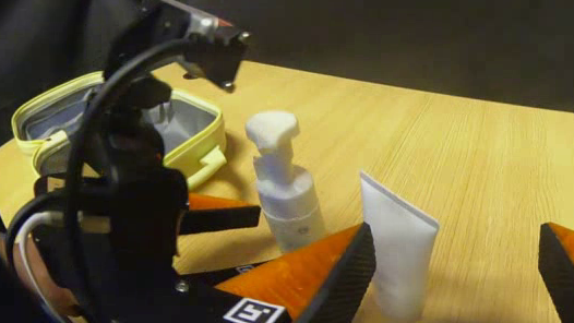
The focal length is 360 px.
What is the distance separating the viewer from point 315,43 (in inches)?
26.46

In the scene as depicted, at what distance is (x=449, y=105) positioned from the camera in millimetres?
567

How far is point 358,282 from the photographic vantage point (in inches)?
5.53

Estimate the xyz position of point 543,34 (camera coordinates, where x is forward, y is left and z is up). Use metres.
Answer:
(0.403, -0.394, 0.221)

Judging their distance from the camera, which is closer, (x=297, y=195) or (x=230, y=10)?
(x=297, y=195)

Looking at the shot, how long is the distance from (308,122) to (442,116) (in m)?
0.23

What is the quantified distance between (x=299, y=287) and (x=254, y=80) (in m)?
0.68

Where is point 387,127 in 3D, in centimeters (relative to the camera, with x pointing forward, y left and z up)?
(54.0, -16.1, 6.2)

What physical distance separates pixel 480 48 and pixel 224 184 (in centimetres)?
47.4

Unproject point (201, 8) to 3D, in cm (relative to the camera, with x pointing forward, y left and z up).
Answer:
(79.3, 24.8, 39.2)

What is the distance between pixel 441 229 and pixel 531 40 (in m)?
0.38

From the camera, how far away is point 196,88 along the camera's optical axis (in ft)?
2.46

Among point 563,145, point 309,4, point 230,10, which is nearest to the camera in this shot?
point 563,145

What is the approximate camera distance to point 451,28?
0.49m

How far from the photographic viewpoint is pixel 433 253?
331mm

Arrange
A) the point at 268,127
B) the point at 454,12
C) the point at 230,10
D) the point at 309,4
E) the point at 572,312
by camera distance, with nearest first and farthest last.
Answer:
the point at 572,312 → the point at 268,127 → the point at 454,12 → the point at 309,4 → the point at 230,10

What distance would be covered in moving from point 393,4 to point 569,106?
0.39 m

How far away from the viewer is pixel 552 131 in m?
0.45

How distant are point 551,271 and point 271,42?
73.1cm

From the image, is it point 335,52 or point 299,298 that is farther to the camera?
point 335,52

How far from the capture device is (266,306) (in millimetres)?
98

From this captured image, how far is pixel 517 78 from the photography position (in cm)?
48.7

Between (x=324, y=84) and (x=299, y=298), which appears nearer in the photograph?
(x=299, y=298)
